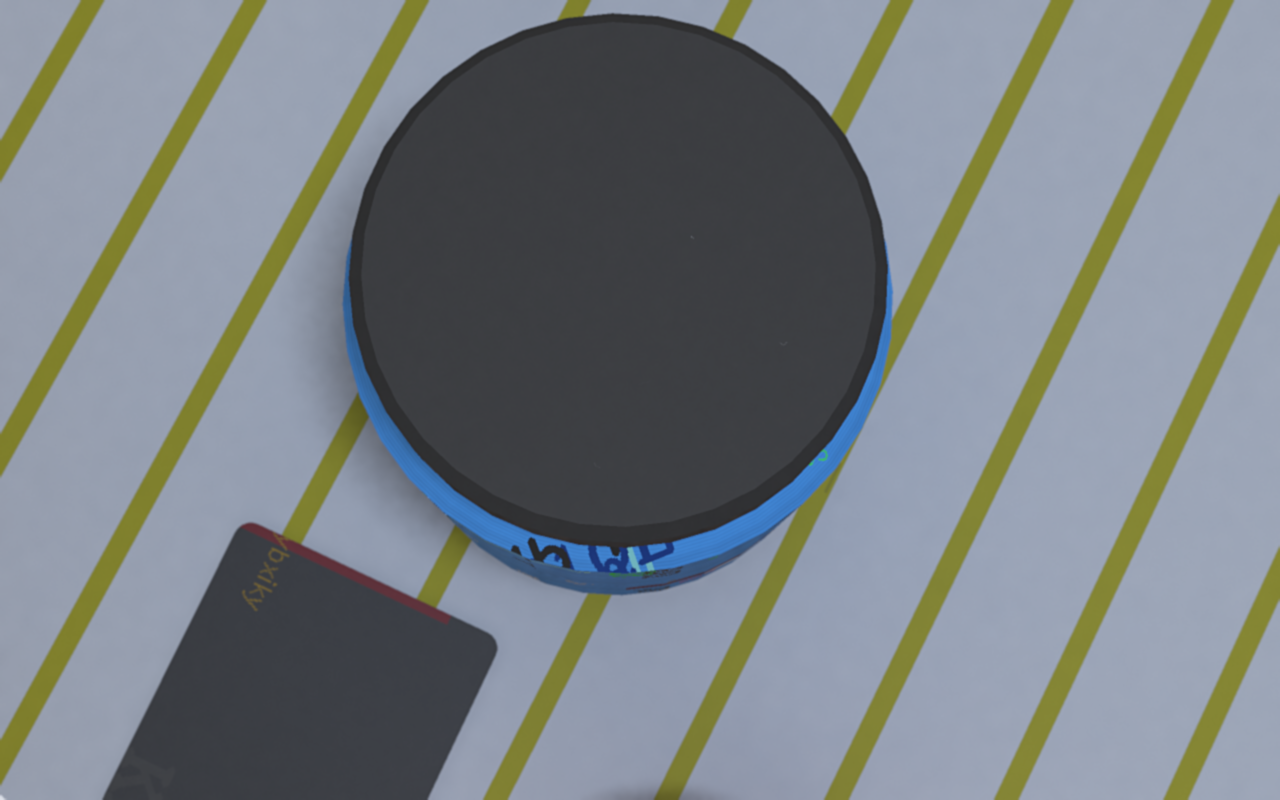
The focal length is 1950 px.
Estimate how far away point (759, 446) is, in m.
0.266
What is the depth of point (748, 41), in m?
0.381
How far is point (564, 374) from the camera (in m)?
0.267
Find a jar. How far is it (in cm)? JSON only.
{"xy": [617, 300], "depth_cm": 26.8}
